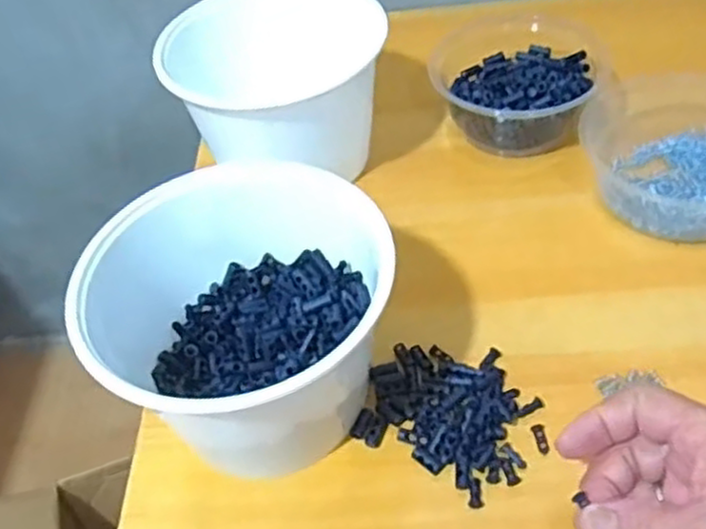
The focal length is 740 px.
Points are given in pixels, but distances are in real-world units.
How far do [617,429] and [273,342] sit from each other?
19.8cm

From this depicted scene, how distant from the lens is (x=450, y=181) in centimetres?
59.4

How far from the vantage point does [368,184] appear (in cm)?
59.0

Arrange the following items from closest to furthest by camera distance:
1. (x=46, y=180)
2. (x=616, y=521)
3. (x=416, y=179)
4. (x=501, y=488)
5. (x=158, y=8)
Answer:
1. (x=616, y=521)
2. (x=501, y=488)
3. (x=416, y=179)
4. (x=158, y=8)
5. (x=46, y=180)

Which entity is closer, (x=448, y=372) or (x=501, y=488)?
(x=501, y=488)

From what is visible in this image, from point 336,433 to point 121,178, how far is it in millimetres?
604

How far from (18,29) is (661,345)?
27.75 inches

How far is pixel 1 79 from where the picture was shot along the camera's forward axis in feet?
2.729

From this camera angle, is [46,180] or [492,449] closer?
[492,449]

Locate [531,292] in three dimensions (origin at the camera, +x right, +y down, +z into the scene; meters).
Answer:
(0.120, 0.019, 0.502)

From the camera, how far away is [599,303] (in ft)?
1.602

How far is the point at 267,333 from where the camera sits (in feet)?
1.481

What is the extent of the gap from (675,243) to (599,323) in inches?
3.54

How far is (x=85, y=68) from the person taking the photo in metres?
0.824

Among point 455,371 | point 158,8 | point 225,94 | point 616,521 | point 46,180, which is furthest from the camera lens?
point 46,180

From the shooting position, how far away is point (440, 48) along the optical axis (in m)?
0.648

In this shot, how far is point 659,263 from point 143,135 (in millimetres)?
614

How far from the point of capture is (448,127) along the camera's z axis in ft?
2.067

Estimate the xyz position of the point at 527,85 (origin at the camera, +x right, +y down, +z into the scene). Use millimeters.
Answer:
(140, -144, 596)

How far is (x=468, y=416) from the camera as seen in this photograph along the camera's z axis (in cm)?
42.8

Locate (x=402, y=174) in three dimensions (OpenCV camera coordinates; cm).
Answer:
(4.0, -7.2, 59.8)

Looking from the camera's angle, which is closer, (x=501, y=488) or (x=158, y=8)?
(x=501, y=488)

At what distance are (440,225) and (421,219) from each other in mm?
16
